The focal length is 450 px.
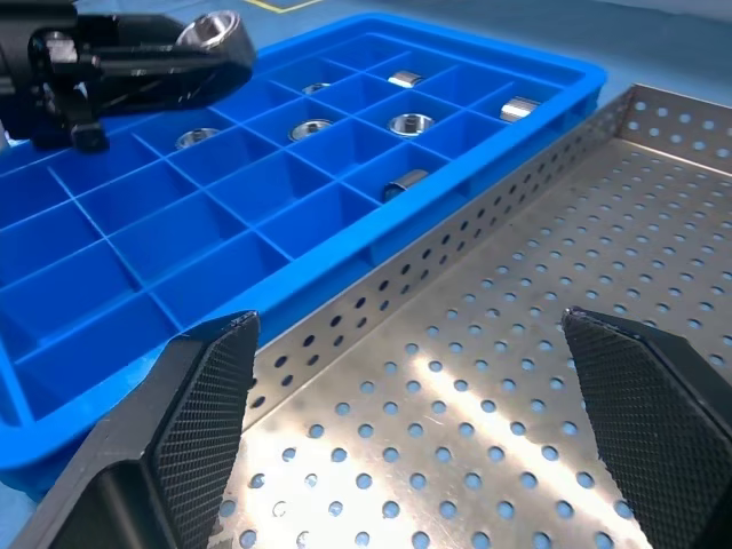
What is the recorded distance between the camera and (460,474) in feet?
0.634

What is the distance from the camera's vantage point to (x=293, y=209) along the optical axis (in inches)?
10.13

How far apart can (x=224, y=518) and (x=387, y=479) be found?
0.069m

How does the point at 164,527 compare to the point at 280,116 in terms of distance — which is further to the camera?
the point at 280,116

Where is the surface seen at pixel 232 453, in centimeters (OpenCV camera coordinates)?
(-2.4, 3.4, 8.4)

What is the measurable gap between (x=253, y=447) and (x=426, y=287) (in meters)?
0.128

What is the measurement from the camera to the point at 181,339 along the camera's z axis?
7.8 centimetres

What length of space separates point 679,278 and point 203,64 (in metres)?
0.286

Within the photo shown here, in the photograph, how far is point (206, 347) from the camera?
0.076 m

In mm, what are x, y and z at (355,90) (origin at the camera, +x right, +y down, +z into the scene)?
(-4, -157, 387)

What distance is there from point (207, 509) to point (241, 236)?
179 mm

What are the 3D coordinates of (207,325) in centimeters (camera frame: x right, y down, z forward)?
(-3.0, 1.0, 8.7)

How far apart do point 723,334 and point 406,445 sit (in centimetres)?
17.8

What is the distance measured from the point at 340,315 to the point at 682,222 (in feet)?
0.790

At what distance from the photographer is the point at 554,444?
0.199 meters

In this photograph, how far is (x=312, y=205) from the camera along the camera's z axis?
267 millimetres

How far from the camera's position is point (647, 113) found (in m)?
0.343

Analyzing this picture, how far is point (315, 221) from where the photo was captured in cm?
27.5

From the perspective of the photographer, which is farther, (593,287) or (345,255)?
(593,287)

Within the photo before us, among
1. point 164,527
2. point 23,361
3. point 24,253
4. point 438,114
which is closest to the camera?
point 164,527

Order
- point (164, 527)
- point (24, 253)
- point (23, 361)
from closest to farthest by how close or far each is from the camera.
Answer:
point (164, 527) < point (23, 361) < point (24, 253)

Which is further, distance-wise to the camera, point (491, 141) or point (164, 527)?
point (491, 141)

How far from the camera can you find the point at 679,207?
0.303 meters
